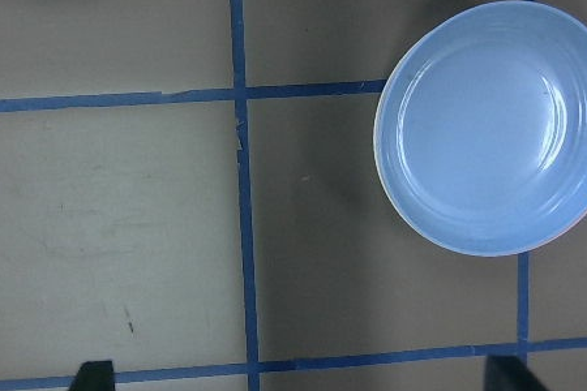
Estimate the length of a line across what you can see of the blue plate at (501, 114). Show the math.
Real size ≈ 20.4 cm
Edge pixels: (498, 3), (498, 254)
Apparent size = 254 - 3 = 251 px
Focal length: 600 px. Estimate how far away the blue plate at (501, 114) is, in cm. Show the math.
Depth = focal length · real size / apparent size = 600 · 20.4 / 251 = 48.8 cm
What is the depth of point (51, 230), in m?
0.507
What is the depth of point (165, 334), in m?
0.525
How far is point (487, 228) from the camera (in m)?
0.513
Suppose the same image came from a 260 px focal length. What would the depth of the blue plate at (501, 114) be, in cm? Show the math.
Depth = focal length · real size / apparent size = 260 · 20.4 / 251 = 21.1 cm
